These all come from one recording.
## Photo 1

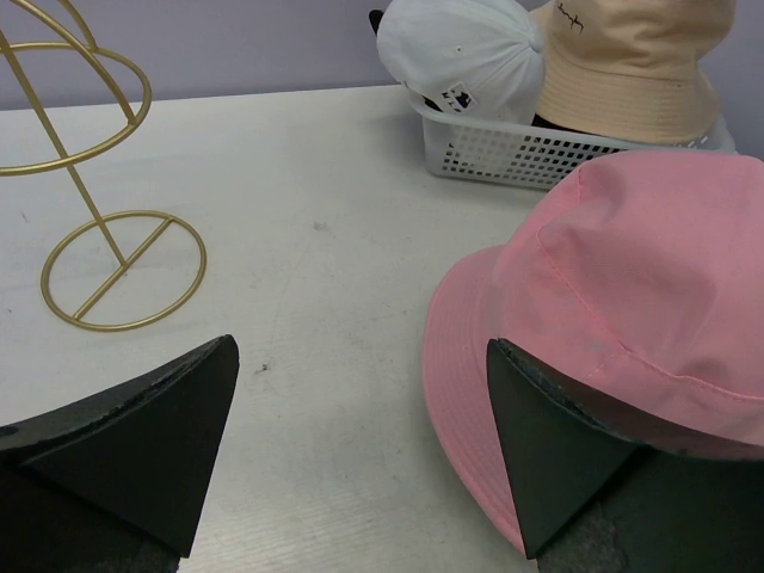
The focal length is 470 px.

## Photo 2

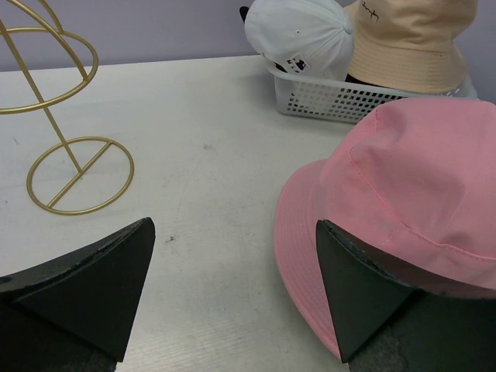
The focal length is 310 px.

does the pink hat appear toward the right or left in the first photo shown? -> Right.
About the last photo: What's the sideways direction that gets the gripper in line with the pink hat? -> Right.
